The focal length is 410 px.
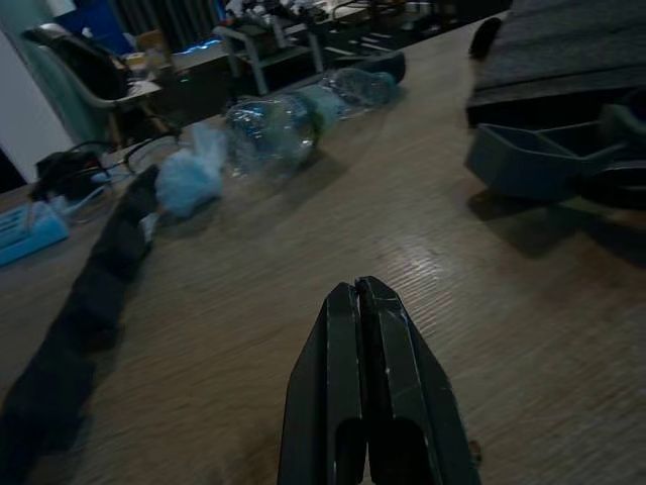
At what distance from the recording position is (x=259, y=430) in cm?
16.6

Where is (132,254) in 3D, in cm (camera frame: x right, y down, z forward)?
(-12.7, 0.9, 26.7)

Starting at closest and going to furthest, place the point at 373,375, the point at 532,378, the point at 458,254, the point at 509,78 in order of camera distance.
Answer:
the point at 373,375 < the point at 532,378 < the point at 458,254 < the point at 509,78

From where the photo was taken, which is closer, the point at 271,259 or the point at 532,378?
the point at 532,378

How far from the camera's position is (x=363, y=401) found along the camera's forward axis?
0.230 feet

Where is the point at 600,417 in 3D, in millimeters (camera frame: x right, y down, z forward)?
(94, 62, 144)

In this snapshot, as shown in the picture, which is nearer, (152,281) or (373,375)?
(373,375)

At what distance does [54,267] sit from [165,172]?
105 millimetres

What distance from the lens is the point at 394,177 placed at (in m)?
0.303

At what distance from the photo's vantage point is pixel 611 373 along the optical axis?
6.09 inches

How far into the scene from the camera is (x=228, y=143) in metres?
0.334

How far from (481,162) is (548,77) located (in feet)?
0.436

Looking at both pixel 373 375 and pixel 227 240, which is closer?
pixel 373 375

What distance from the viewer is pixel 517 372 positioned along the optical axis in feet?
0.531

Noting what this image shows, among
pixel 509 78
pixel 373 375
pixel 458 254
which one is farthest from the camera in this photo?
pixel 509 78

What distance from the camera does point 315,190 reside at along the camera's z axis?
310mm

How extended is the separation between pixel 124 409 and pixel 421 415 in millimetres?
171

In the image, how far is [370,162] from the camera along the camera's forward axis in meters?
0.329

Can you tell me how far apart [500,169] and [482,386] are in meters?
0.124

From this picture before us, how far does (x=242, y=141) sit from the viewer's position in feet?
1.072

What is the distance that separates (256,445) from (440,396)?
0.117 m

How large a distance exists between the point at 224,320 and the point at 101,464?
0.265ft

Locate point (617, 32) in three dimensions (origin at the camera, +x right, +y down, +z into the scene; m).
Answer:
(0.222, -0.161, 0.323)
